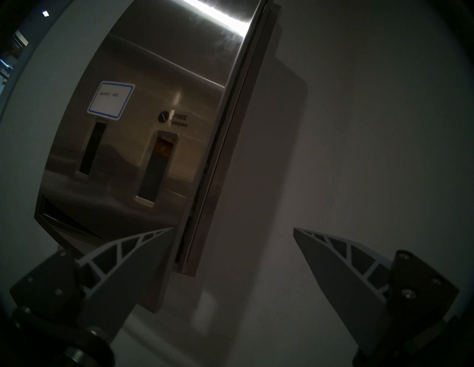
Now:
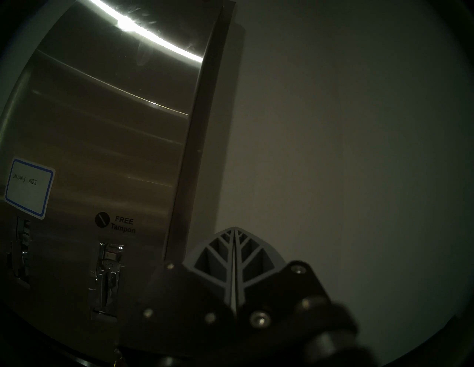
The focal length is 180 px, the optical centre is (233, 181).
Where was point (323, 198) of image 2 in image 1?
[326, 165]
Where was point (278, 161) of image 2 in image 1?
[298, 133]
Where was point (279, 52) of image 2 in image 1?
[311, 54]
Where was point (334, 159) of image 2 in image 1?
[339, 139]
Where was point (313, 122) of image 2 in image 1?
[328, 111]
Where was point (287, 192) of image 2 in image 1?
[301, 156]
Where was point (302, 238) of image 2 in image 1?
[307, 189]
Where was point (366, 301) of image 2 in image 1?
hidden
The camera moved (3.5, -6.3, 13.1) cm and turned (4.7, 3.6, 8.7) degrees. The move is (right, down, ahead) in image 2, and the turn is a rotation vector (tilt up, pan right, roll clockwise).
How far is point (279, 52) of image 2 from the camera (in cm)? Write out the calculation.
Same point in image 1: (311, 54)
Lens distortion: too large to triangulate
Depth by eye ≈ 33.5 cm
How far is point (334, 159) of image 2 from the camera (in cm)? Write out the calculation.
Same point in image 1: (339, 139)
Lens distortion: too large to triangulate
Depth by eye ≈ 31.1 cm
